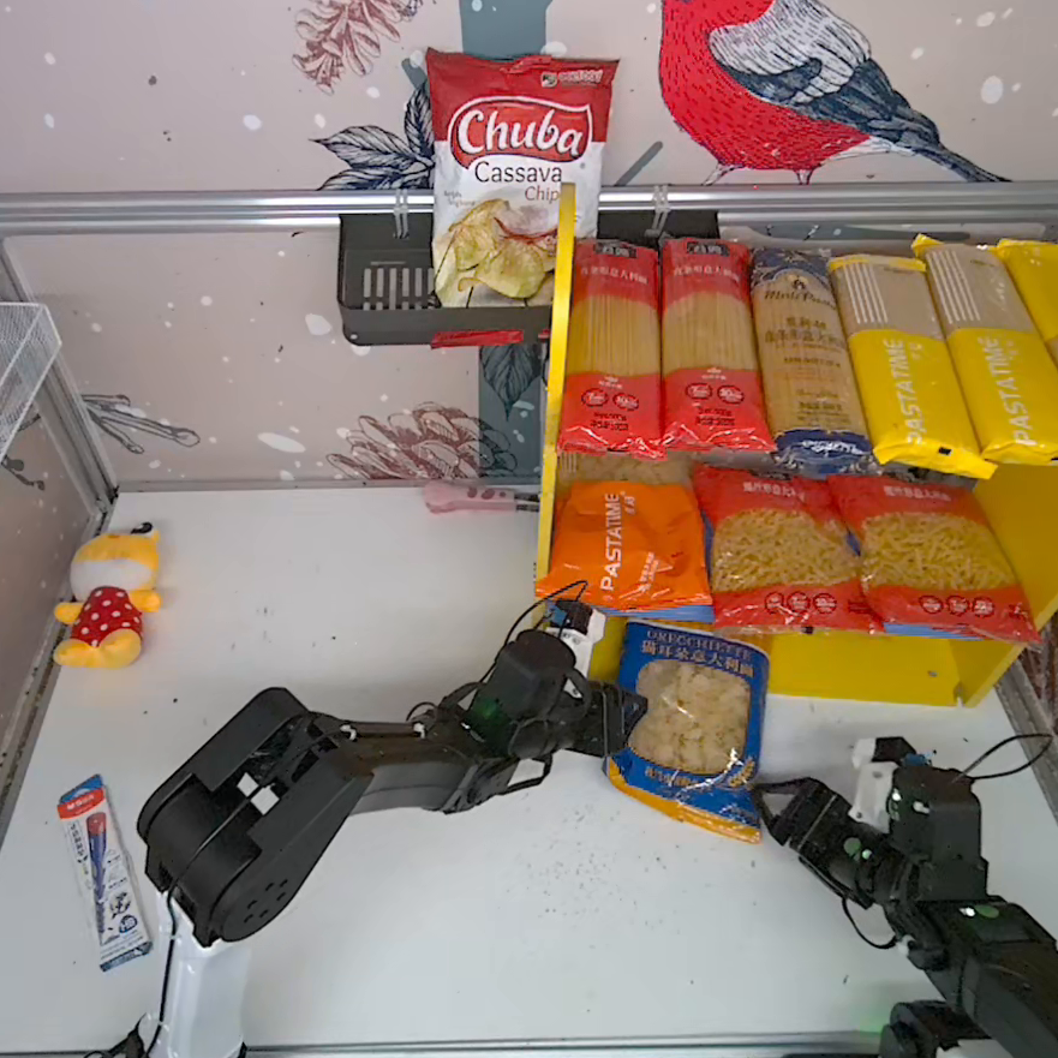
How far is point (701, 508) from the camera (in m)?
0.957
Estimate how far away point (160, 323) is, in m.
1.085
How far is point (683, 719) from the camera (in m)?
0.939
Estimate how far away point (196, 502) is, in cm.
122.2
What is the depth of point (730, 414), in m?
0.677
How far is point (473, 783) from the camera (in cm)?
70.7
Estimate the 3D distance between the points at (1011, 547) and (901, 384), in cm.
34.8
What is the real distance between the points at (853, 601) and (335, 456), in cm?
71.3
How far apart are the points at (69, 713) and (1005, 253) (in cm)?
110.0
